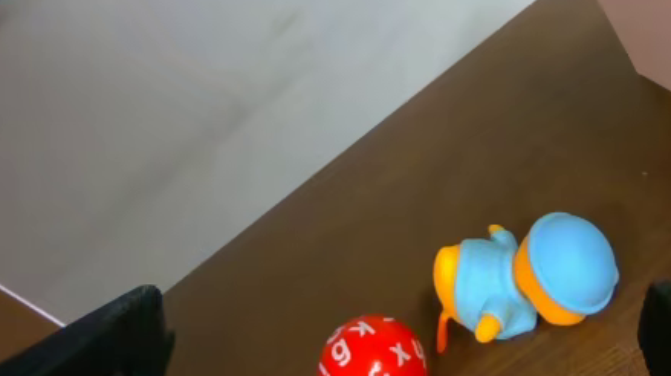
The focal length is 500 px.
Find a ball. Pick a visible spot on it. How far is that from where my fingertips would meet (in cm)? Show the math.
Where the fingertips would meet: at (404, 309), depth ≈ 9.5 cm
Ball: at (373, 363), depth ≈ 26.4 cm
Ahead = object depth - fingertip depth = 26.4 - 9.5 = 16.9 cm
Right of the fingertips ≈ -1.8 cm
Down from the fingertips ≈ 8.9 cm
Total distance = sqrt(ahead^2 + right^2 + down^2) = sqrt(16.9^2 + (-1.8)^2 + 8.9^2) = 19.2 cm
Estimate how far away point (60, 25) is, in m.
0.541
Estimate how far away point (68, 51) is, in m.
0.552
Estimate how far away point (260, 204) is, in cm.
66.4
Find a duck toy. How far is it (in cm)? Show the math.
Location: (531, 278)
Opposite edges: (437, 294), (614, 258)
Apparent size = sqrt((614 - 437)^2 + (294 - 258)^2) = 181 px
Actual size ≈ 10.2 cm
Distance = focal length * actual size / apparent size = 500 * 10.2 / 181 = 28.2 cm
